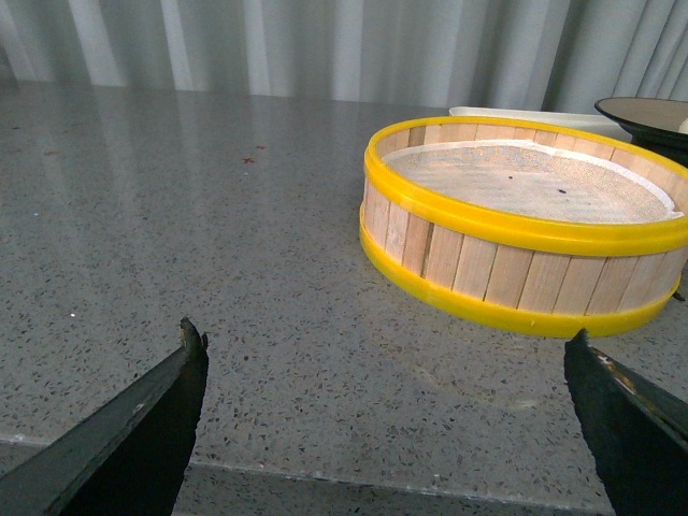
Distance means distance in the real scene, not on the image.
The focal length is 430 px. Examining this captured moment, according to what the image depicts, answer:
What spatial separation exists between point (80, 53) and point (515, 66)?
0.754 meters

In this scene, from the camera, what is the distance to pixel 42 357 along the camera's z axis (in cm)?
20.6

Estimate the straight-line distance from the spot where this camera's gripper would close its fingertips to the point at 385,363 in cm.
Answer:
11.6

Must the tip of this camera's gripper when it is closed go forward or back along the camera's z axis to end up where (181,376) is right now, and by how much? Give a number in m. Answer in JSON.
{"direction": "back", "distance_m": 0.018}

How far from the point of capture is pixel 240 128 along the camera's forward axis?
1.869ft

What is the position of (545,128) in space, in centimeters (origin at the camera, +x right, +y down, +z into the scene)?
(17.9, -12.0, 37.8)

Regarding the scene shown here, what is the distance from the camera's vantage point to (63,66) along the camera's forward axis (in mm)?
777

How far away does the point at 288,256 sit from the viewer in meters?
0.296

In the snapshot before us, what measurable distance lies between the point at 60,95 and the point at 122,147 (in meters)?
0.342

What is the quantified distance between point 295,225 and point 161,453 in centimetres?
26.6

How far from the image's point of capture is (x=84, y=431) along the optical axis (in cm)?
6.8

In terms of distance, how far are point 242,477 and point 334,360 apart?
7.0 cm

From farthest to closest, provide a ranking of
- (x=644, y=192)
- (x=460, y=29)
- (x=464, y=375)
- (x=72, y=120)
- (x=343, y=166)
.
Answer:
1. (x=460, y=29)
2. (x=72, y=120)
3. (x=343, y=166)
4. (x=644, y=192)
5. (x=464, y=375)

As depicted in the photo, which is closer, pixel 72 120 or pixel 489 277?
pixel 489 277

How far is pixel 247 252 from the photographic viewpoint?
298 mm

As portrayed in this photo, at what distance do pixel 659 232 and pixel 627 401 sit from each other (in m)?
0.170

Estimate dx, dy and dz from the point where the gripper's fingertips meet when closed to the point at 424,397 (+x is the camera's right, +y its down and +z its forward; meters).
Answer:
(0.028, 0.040, 0.096)

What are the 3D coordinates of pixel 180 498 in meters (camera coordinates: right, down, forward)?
(-0.063, 0.090, 0.163)

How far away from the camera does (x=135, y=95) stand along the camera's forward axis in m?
0.721

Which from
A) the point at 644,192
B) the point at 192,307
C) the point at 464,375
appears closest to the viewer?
the point at 464,375

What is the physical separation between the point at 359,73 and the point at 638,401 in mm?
729

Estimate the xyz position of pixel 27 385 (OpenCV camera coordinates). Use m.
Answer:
(-0.143, 0.055, 0.192)

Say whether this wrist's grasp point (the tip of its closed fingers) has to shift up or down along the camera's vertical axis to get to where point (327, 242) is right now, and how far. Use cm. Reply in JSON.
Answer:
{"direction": "up", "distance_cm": 3.7}

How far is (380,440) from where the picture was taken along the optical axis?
6.97 inches

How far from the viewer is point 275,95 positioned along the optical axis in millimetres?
753

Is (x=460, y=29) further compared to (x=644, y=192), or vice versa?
(x=460, y=29)

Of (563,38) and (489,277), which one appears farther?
(563,38)
